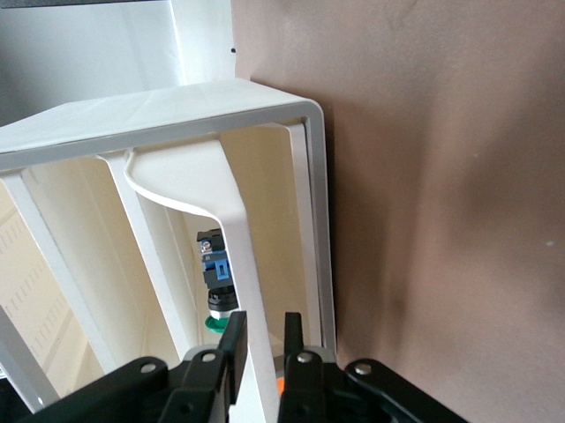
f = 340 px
Tell me if the point at 268,406 is nearer to the camera than 50 centimeters.

Yes

Please report the distance between the lens and the point at 48,397. Reply in plain English.

The estimated depth of the point at 48,397 from the camera is 31.6 centimeters.

What depth does the camera see the point at 372,129 at? Reply in plain English.

The z-distance from the camera to the point at 372,129 is 20.9 centimeters.

For my depth test, please say which of the point at 386,246 and the point at 536,251 is the farther object. Reply in plain English.

Comparing the point at 536,251 and the point at 386,246, the more distant object is the point at 386,246.

Could you work out the distance between the point at 48,397 and the point at 372,258? Reply in plain English.

Taking depth into account, the point at 48,397 and the point at 372,258 are 32.4 centimeters apart.

Determine whether the point at 372,258 is located at a distance greater than 60 centimeters from the camera.

No

